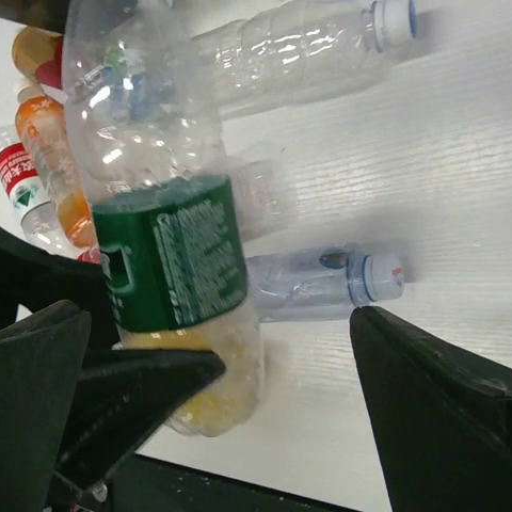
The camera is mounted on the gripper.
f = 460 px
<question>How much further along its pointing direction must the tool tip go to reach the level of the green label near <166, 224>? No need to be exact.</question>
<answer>5 centimetres</answer>
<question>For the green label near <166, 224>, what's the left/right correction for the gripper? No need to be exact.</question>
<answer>Left by 2 centimetres</answer>
